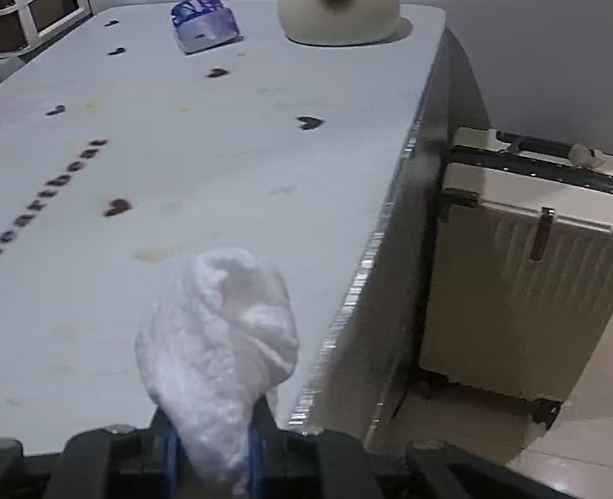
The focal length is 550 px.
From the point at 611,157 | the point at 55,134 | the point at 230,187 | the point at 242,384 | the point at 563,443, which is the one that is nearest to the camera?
the point at 242,384

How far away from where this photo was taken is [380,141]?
0.556 meters

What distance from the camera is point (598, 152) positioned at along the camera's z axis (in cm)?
86.7

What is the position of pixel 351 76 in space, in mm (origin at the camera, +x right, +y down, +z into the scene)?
(61, -216, 670)

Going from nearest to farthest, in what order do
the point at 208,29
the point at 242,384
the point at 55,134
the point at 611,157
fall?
the point at 242,384, the point at 55,134, the point at 208,29, the point at 611,157

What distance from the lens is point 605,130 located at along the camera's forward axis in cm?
86.8

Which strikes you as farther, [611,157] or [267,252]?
[611,157]

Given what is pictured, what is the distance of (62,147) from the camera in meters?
0.615

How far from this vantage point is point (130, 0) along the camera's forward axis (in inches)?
40.19

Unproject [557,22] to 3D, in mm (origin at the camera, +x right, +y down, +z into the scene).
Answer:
(421, -366, 780)

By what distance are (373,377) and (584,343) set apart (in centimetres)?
54.4

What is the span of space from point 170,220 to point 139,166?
0.362ft

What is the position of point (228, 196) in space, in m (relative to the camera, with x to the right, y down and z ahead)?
(-0.072, -0.049, 0.507)

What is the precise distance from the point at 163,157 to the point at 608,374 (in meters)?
1.118

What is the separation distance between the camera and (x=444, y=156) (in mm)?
882

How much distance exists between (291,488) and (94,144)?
1.968ft

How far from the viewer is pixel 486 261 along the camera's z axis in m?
0.873

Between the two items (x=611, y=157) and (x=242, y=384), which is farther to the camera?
(x=611, y=157)

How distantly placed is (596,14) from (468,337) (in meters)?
0.625

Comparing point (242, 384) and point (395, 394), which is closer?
point (242, 384)

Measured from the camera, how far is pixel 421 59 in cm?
69.5

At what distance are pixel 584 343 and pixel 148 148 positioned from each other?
808 mm

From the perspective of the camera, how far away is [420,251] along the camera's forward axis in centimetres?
79.4
